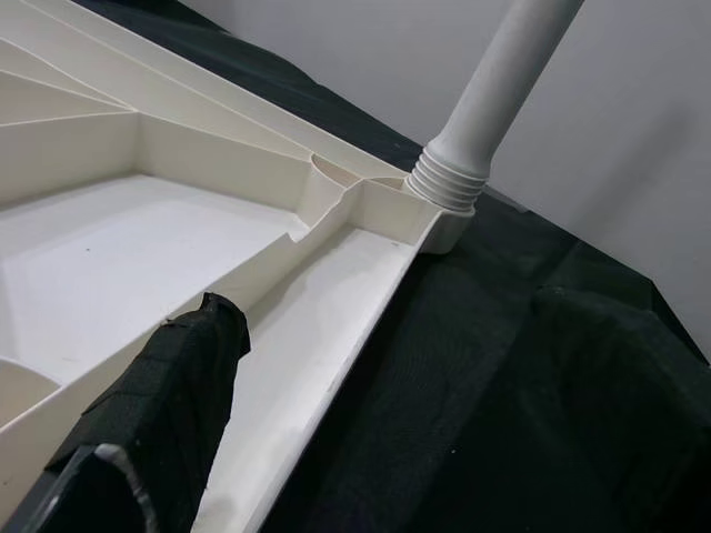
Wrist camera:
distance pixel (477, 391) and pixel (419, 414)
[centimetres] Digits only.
4.1
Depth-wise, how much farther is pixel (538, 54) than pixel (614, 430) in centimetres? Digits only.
21.2
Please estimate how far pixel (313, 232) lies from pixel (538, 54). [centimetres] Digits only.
18.6
